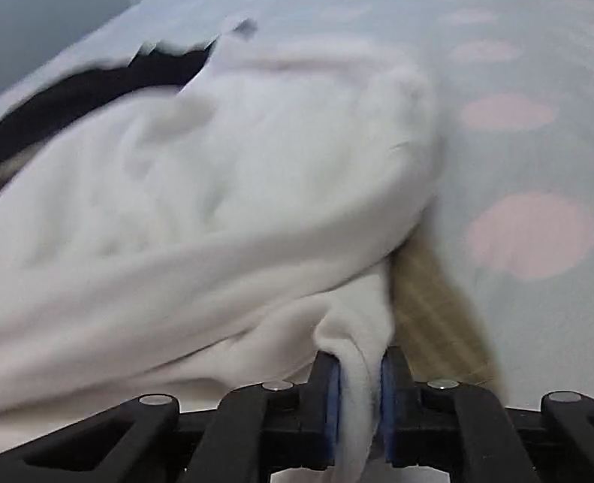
**Question:** Looking at this photo, what's the depth of the surface at (385, 5)?
[A] 43.2 centimetres
[B] 147.6 centimetres
[C] 23.4 centimetres
[D] 79.9 centimetres
**Answer:** [D] 79.9 centimetres

**Question:** Between the surface at (178, 383) and the surface at (493, 119), which is further from where the shot was taken?
[A] the surface at (493, 119)
[B] the surface at (178, 383)
**Answer:** [A] the surface at (493, 119)

**Question:** Let me know the depth of the surface at (569, 197).
[A] 17.7 centimetres
[B] 34.1 centimetres
[C] 9.2 centimetres
**Answer:** [B] 34.1 centimetres

**Question:** What is the depth value of the surface at (556, 270)?
[A] 7.4 centimetres
[B] 3.8 centimetres
[C] 29.0 centimetres
[D] 14.7 centimetres
**Answer:** [C] 29.0 centimetres

